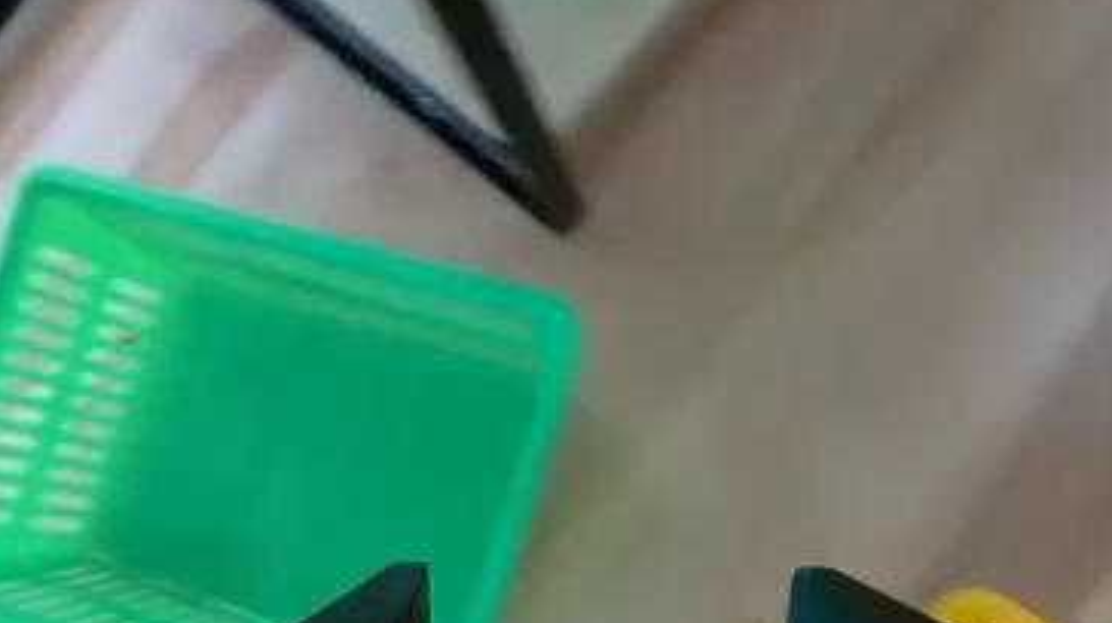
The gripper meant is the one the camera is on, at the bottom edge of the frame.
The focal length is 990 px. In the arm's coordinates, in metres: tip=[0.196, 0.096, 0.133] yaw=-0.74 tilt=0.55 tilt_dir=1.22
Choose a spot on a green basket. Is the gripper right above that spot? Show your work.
Green basket: pixel (230, 465)
Going straight down, the gripper lands at: (715, 606)
Offset right in the image ≈ -0.138 m
Offset up in the image ≈ 0.041 m
Image right, in the arm's axes = (cos(yaw), sin(yaw)) = (cos(-0.74), sin(-0.74)) = (0.738, -0.674)
Image up, in the arm's axes = (-sin(yaw), cos(yaw)) = (0.674, 0.738)
Move = offset right × image right + offset up × image up = -0.138 × (0.738, -0.674) + 0.041 × (0.674, 0.738) = (-0.074, 0.123) m
Goal = tip + move = (0.196, 0.096) + (-0.074, 0.123) = (0.122, 0.219) m
Distance to move = √((-0.074)² + 0.123²) = 0.144 m
Lined up (within 0.02 m)? 0.144 ≥ 0.02, so no
